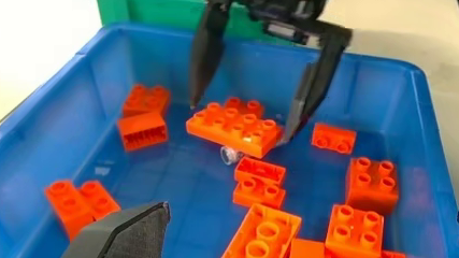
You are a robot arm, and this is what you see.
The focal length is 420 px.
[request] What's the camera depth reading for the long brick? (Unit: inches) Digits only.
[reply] 11.0
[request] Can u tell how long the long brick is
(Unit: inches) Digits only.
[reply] 2.4
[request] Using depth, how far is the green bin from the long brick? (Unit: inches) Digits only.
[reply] 5.5
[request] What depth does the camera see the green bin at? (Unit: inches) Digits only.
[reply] 12.6
